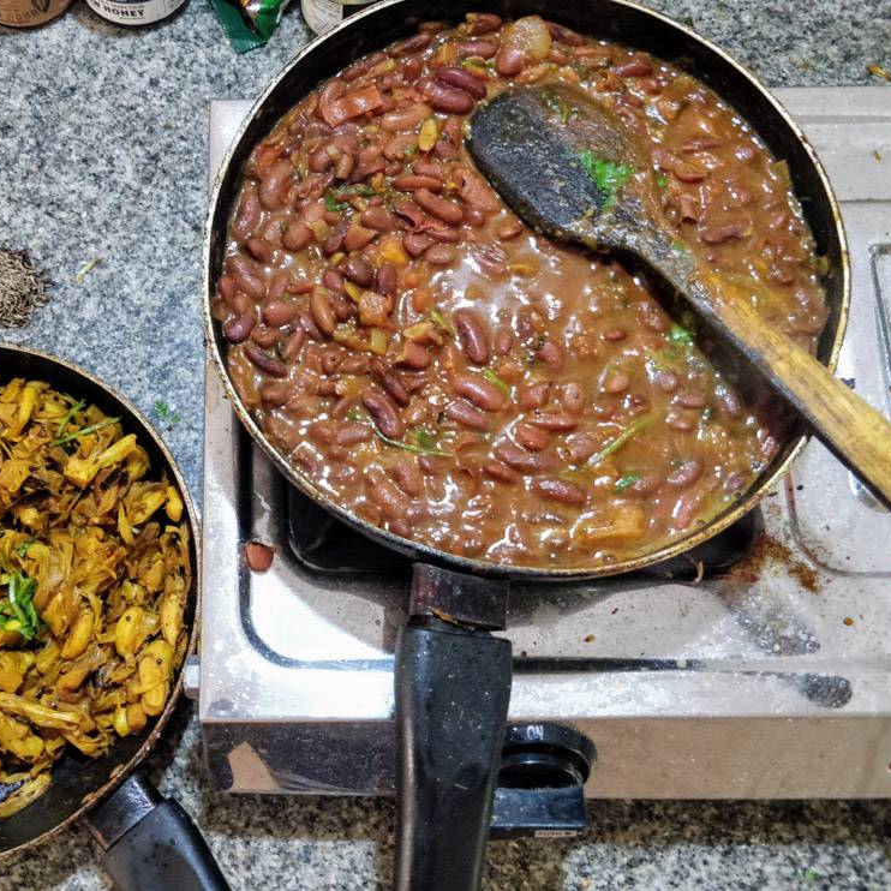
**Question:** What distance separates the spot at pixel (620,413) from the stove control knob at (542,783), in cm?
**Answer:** 15.2 cm.

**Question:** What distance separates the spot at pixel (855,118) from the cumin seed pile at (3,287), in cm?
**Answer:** 41.7 cm.

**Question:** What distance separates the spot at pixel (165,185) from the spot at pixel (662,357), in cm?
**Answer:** 31.9 cm.

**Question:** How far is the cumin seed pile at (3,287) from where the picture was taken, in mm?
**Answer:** 826 mm.

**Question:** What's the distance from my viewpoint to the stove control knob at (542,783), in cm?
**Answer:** 65.0 cm.

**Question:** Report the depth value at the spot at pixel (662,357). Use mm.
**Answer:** 637 mm.

